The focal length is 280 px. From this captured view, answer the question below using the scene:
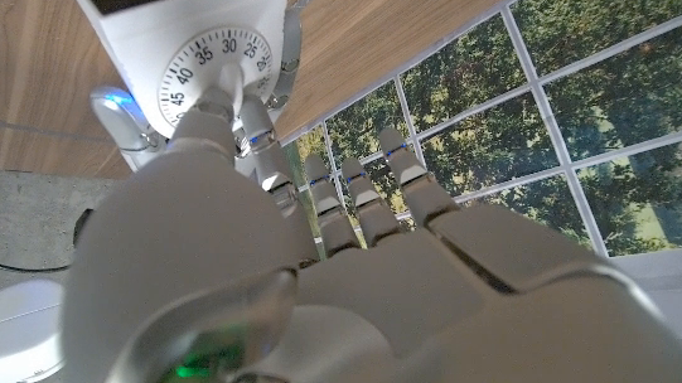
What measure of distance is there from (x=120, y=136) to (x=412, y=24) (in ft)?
1.607

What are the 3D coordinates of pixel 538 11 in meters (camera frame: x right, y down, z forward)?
(0.310, -0.262, 0.475)

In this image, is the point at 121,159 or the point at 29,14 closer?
the point at 29,14

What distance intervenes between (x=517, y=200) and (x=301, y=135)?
490mm

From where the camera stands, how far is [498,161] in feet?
1.660

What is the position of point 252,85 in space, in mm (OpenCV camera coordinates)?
(-49, -54, 150)

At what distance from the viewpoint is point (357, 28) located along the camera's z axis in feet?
1.526

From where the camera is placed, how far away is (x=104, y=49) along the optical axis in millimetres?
374

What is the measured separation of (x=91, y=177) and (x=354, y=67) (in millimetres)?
732

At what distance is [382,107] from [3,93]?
0.664 metres

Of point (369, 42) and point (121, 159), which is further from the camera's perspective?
point (121, 159)

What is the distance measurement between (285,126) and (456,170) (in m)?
0.411

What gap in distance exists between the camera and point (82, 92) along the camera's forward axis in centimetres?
43.3

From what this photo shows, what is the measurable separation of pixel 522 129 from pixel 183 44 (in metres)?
0.521

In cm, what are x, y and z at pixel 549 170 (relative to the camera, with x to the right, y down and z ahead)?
(32.1, -3.1, 47.5)

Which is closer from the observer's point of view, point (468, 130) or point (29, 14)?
point (29, 14)

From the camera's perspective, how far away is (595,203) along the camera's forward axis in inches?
17.72

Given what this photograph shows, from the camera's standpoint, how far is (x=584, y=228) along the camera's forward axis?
1.496 feet

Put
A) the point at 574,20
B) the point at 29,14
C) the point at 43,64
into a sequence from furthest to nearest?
the point at 574,20, the point at 43,64, the point at 29,14

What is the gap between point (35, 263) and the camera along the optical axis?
1.872ft

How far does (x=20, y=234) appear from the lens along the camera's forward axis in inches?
22.22

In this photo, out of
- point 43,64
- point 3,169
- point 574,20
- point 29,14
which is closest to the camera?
point 29,14

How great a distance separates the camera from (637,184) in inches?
16.89
